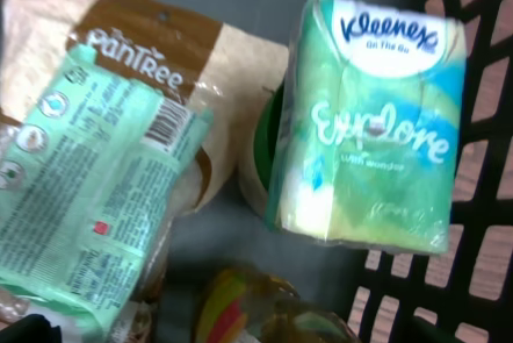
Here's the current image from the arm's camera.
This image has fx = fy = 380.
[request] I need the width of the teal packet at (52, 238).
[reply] 7.1 centimeters.
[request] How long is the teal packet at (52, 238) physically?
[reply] 11.0 centimeters.
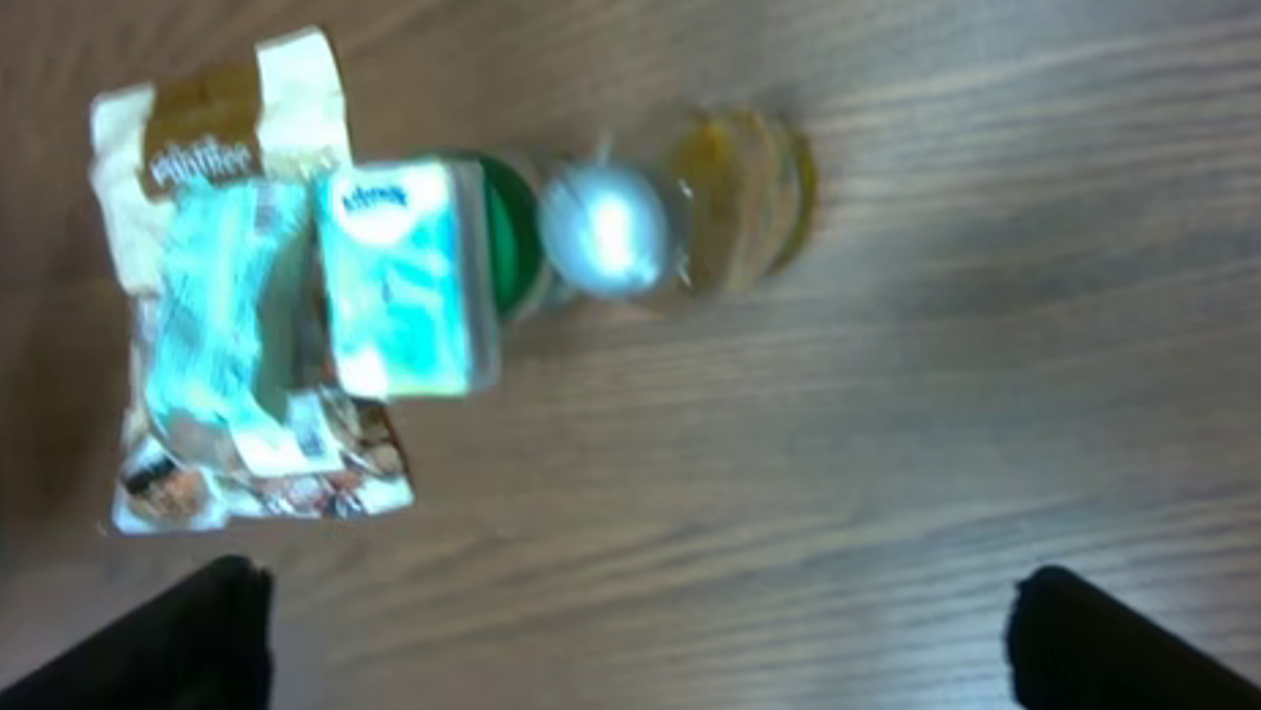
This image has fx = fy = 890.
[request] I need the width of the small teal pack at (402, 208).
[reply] 5.4 centimeters.
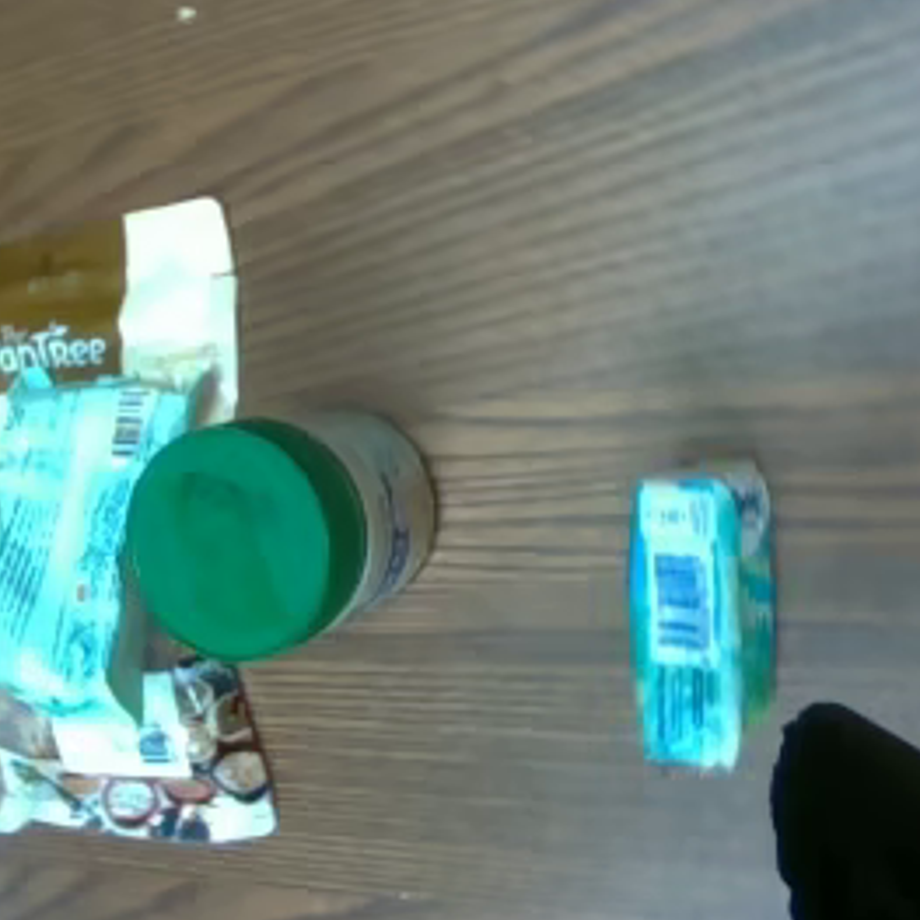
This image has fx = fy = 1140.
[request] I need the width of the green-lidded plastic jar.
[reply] 6.0 centimeters.
